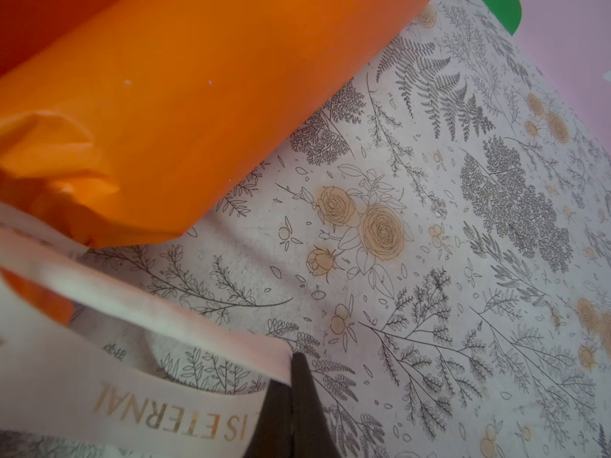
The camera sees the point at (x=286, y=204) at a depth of 17 cm.
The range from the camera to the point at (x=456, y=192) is 23 cm.
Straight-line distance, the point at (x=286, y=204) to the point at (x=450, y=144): 17 cm.
